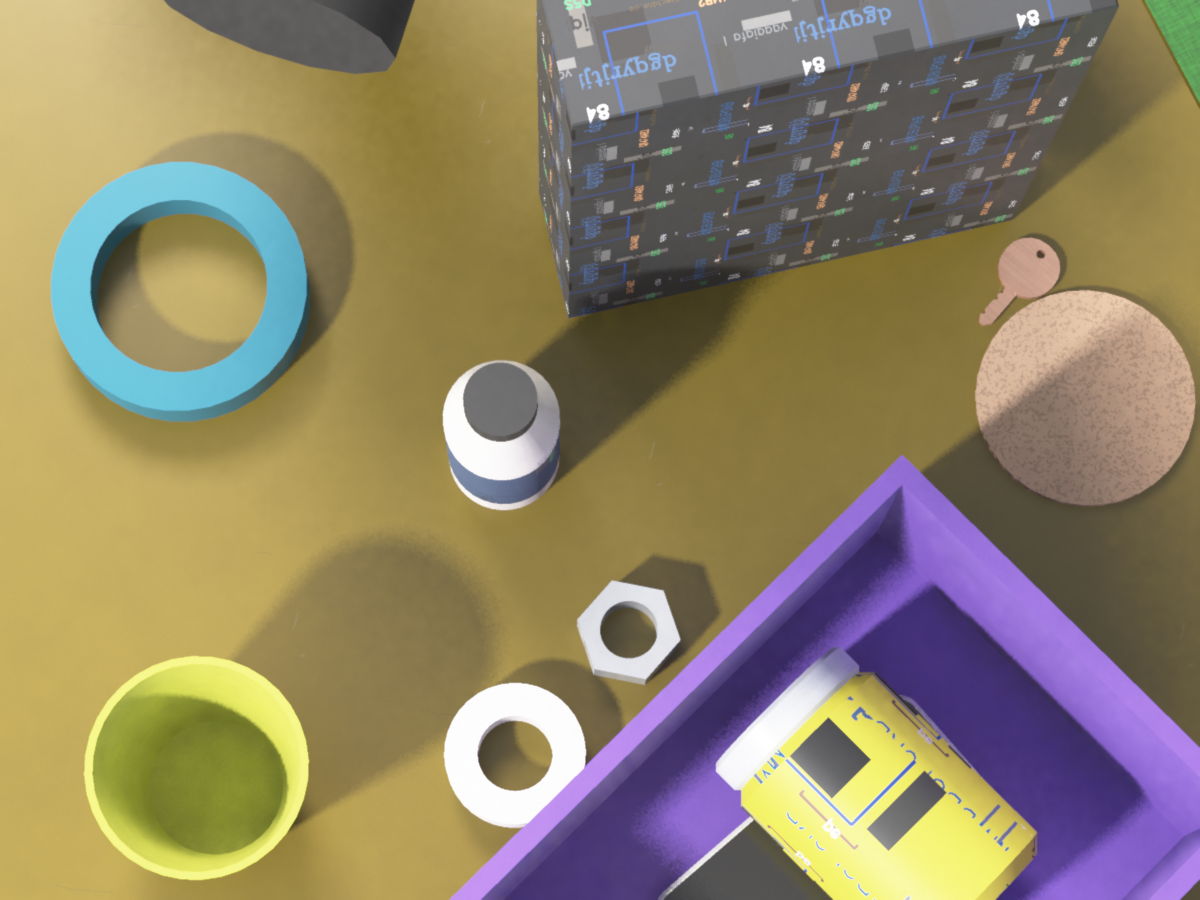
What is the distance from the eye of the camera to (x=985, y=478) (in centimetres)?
156.9

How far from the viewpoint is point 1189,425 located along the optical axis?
1570mm

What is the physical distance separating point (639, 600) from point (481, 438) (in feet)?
0.393

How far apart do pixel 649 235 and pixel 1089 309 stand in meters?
0.227

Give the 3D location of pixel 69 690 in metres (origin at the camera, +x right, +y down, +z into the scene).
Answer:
(-0.226, 0.103, 1.547)

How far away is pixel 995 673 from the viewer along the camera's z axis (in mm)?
1550

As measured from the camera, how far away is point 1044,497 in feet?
5.138

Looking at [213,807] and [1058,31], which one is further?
[213,807]

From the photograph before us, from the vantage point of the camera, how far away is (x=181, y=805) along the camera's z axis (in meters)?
1.534

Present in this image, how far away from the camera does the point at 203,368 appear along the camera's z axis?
1549mm

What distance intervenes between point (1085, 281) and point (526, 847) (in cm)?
37.3

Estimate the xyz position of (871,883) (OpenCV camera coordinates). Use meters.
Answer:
(0.110, 0.175, 1.464)

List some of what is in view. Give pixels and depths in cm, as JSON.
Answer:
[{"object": "nut", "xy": [634, 600], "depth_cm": 153.6}, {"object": "cup", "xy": [196, 768], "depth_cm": 153.7}]

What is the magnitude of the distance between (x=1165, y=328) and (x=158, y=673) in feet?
1.517

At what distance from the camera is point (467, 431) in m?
1.466

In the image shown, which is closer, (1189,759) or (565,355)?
(1189,759)

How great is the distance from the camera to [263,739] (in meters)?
1.539
